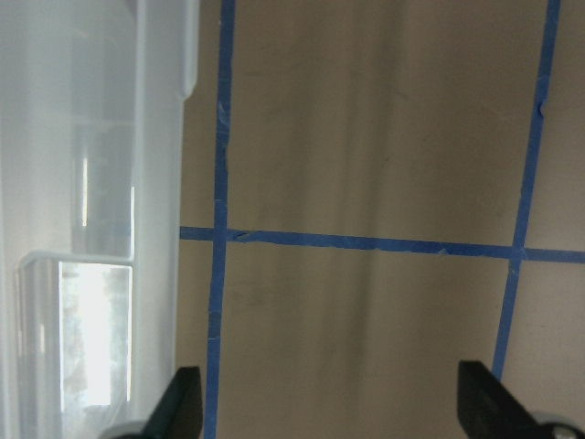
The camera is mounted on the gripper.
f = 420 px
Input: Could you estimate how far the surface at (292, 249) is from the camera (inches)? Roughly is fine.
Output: 13 in.
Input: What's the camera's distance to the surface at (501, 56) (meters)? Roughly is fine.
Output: It's roughly 0.31 m from the lens.
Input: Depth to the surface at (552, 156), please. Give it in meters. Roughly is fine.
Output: It's 0.33 m away.
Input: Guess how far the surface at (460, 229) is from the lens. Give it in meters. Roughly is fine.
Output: The camera is 0.34 m from the surface at (460, 229).
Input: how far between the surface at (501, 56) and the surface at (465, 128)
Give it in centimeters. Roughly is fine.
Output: 6 cm
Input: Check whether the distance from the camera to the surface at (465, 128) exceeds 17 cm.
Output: yes
